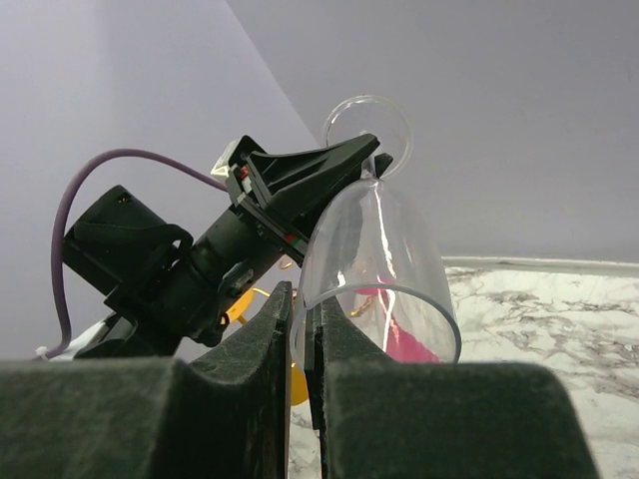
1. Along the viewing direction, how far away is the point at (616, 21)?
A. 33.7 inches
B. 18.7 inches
B.
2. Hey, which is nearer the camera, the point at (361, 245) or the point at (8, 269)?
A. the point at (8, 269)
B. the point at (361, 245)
B.
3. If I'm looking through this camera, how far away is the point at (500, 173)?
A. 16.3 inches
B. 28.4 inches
B.
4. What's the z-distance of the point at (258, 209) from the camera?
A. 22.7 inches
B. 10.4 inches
B.
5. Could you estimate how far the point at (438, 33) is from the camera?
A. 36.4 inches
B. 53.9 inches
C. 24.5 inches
C.
